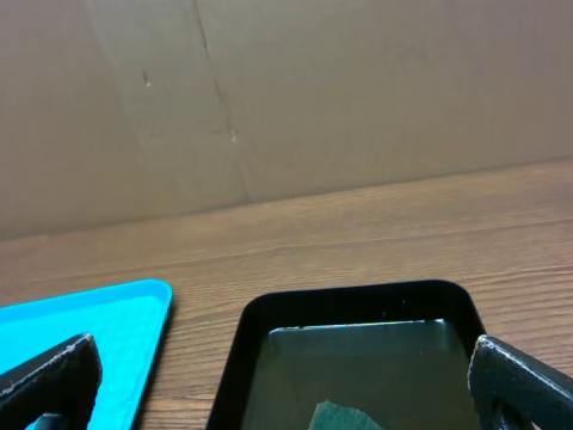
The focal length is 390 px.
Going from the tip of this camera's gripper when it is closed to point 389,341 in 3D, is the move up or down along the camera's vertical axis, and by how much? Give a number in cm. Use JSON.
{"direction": "down", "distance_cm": 7.1}

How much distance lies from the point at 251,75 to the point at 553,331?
46.5 cm

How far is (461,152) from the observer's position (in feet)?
1.910

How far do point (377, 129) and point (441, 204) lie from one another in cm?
14.5

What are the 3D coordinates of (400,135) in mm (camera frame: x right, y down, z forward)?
(170, -119, 579)

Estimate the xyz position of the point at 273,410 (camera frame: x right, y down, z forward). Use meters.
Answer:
(-0.009, 0.145, 0.288)

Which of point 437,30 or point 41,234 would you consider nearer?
point 437,30

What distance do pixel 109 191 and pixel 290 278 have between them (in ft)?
1.311

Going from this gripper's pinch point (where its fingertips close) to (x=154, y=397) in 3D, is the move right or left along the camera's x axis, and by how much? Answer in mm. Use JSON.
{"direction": "left", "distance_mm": 111}

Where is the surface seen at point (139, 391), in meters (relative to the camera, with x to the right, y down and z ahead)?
(-0.120, 0.143, 0.313)

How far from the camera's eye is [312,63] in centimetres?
54.2

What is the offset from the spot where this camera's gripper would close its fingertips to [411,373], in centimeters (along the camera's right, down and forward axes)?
(9.6, 8.5, 19.8)

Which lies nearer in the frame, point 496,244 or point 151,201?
point 496,244

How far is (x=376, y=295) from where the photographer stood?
0.336 metres

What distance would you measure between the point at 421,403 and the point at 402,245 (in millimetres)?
212

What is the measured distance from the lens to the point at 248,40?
1.748 feet

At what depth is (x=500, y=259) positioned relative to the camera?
397mm

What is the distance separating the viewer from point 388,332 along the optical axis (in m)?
0.333

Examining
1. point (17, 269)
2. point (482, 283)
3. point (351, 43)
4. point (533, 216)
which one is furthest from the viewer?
point (17, 269)

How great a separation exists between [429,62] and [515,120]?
0.503 feet

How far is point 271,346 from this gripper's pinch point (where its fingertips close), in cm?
26.3

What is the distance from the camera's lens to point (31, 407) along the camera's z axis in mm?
70

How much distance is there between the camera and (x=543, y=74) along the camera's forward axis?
1.709 feet

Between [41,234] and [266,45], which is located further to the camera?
[41,234]

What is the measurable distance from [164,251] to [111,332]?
0.168 metres

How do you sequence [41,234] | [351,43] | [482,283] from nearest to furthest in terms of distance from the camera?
[482,283], [351,43], [41,234]

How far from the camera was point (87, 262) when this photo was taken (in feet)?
1.906
